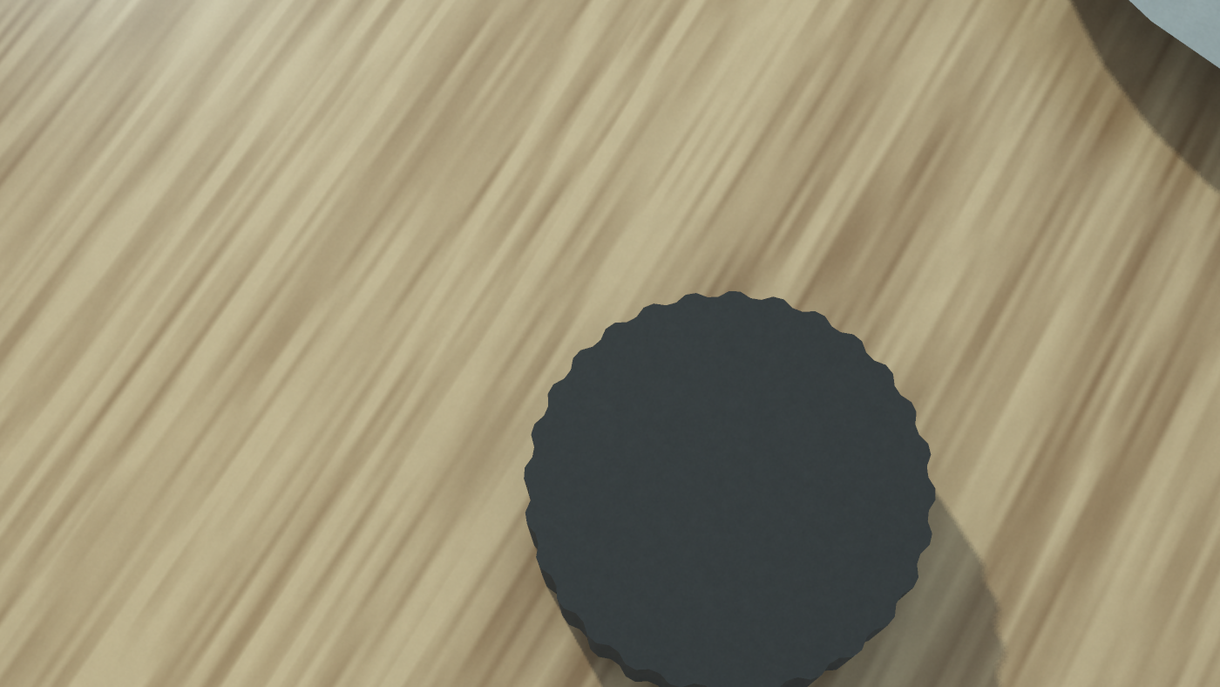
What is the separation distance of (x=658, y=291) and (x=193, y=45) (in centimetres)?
9.0

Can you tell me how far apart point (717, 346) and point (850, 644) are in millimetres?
45

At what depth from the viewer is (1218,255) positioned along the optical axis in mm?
229

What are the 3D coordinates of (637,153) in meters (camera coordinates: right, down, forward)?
(0.004, -0.031, 0.236)

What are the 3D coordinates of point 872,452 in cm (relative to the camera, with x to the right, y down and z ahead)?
(3.7, 1.5, 20.3)

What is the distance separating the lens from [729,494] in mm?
201

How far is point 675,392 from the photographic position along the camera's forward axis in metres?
0.206

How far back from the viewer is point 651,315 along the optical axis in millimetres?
210

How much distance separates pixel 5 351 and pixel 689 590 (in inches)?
4.50

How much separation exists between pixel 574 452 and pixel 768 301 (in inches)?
1.41

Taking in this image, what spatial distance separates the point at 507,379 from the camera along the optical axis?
22.4 centimetres

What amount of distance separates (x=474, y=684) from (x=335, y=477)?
0.038 metres

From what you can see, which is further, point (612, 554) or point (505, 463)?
point (505, 463)

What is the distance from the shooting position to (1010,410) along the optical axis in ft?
0.728

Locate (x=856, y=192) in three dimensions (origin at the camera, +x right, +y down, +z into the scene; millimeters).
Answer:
(40, -24, 234)

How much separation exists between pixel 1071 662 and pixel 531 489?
0.082 meters

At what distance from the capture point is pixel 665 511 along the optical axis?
20.1 cm

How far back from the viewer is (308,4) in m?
0.246

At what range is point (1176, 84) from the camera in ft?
0.785
